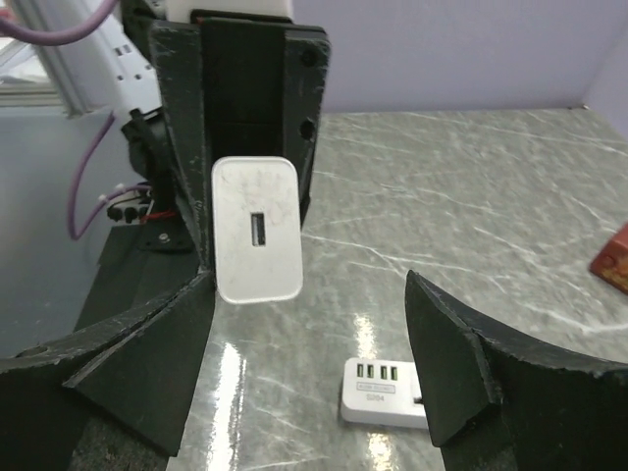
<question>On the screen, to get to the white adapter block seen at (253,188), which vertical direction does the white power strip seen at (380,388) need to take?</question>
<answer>Up.</answer>
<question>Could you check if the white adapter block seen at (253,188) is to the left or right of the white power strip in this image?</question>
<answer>Left.</answer>
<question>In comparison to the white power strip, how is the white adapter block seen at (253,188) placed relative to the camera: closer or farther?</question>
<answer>Closer.</answer>
